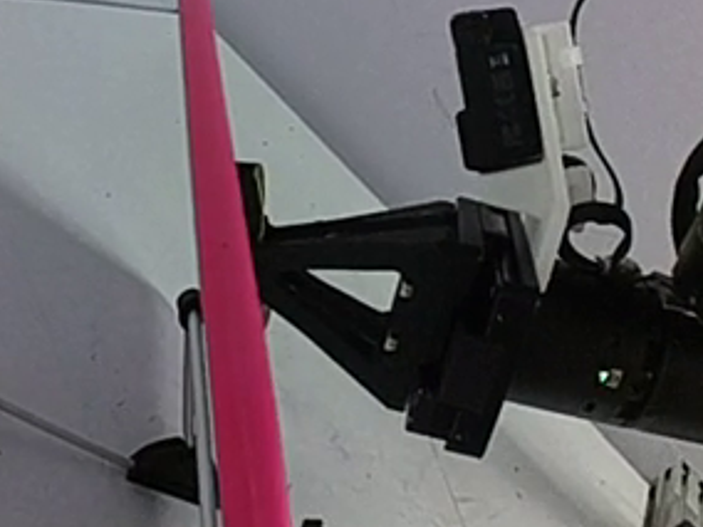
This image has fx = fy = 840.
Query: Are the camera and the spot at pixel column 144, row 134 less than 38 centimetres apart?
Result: No.
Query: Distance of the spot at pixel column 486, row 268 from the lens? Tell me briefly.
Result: Around 28.7 centimetres.
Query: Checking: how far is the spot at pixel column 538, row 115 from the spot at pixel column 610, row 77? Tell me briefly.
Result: About 56.8 centimetres.
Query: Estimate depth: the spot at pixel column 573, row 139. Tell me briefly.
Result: Looks like 28.0 centimetres.
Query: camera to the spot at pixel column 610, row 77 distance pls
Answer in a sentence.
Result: The camera is 79.3 centimetres from the spot at pixel column 610, row 77.
